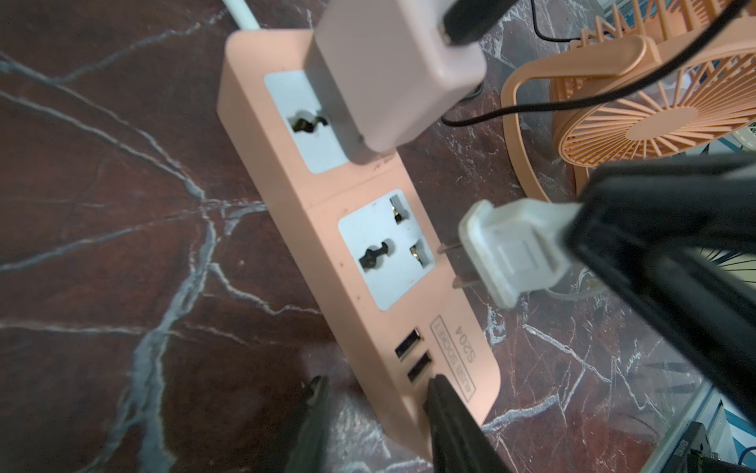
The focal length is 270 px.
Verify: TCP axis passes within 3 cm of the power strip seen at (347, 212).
No

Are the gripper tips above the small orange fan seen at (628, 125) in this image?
No.

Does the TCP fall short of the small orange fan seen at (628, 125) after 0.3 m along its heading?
No

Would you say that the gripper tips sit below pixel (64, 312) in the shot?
Yes.

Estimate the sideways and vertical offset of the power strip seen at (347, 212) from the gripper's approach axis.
Move the gripper 10 mm to the left and 53 mm up.

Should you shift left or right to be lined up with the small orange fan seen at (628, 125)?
Right, no doubt.

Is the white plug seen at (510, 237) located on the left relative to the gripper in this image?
No

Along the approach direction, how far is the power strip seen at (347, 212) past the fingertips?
Close to 23 mm.

